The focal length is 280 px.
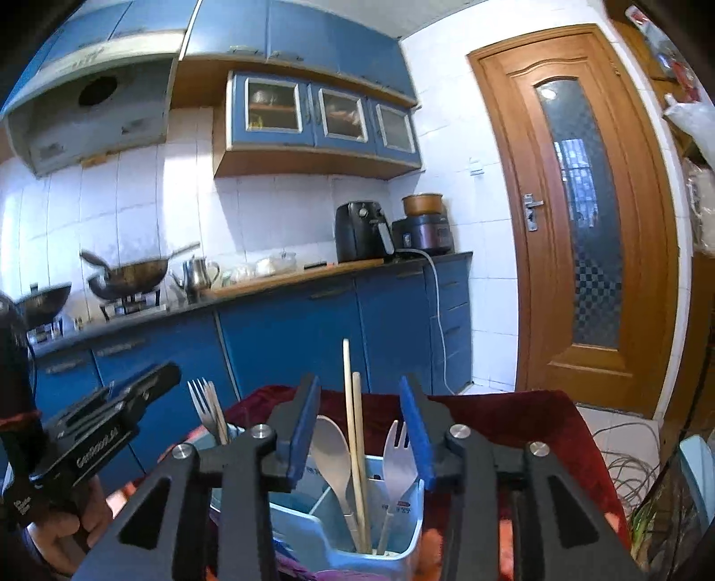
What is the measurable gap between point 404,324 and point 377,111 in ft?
3.706

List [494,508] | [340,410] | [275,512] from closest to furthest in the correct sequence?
[494,508], [275,512], [340,410]

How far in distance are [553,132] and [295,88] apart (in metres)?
1.192

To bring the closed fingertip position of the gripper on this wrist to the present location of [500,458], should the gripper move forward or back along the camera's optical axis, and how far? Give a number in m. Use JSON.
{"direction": "back", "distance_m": 0.062}

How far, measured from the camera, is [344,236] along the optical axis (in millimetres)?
1226

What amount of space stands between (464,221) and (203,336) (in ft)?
4.360

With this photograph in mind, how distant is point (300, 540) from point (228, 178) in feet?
4.401

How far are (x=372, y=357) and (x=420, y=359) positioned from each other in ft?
0.952

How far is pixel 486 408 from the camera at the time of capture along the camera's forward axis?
36.0 cm

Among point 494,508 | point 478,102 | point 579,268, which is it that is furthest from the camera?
point 478,102

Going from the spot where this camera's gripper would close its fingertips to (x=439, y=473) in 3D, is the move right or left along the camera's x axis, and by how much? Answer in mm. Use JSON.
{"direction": "right", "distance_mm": 22}

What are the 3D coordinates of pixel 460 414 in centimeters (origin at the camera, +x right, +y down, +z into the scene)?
(15.0, 15.2, 36.0)

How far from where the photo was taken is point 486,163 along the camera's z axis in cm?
114.4

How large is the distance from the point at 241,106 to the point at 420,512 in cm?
123.1

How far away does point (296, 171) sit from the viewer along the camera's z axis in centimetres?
123.0

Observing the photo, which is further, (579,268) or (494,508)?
(579,268)

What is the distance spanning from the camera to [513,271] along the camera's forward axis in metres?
1.204

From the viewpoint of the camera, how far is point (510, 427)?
30.0 cm

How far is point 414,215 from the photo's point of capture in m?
1.340

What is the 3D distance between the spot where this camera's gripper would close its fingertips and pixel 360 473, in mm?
82

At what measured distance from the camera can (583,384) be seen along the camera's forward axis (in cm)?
96.6

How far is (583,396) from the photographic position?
0.966 m

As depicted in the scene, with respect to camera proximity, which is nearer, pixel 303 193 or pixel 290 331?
pixel 290 331

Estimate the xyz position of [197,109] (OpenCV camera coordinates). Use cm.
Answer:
(-78.7, -98.6, 89.6)

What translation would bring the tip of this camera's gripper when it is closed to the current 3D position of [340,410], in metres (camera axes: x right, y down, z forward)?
(-0.030, 0.127, 0.295)

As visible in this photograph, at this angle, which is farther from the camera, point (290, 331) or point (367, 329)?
point (367, 329)

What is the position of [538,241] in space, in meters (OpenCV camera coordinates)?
(0.846, -0.323, 1.060)
